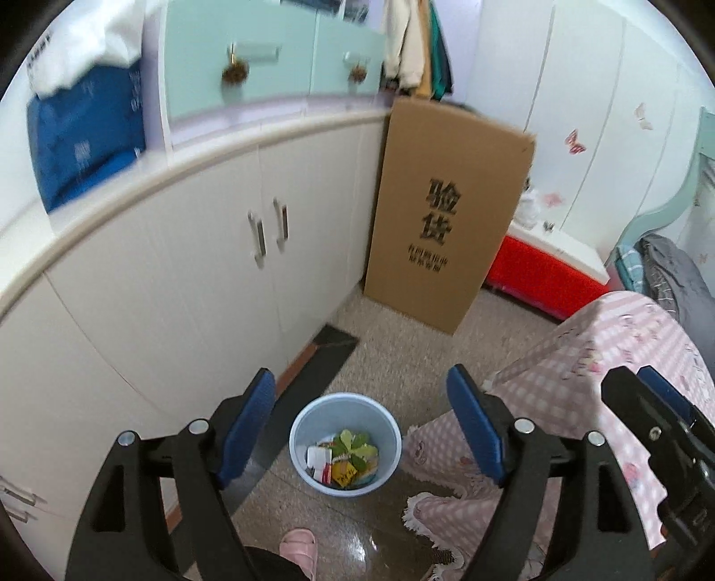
Order the spot at pixel (299,427) and the spot at pixel (264,195) by distance to the camera: which is closest?
spot at pixel (264,195)
Order the spot at pixel (234,322) and the spot at pixel (208,258) by distance to the camera: which is closest?
spot at pixel (208,258)
Order the spot at pixel (182,333) and the spot at pixel (158,443) by distance to the camera: which is closest?
spot at pixel (158,443)
Give the depth of the spot at pixel (539,286) relative to the camera. (in mm) Just the number.
1140
Taking depth into account, what's the distance between the spot at pixel (264,195) and the spot at pixel (234,322)? (in mm) Just the number.
264
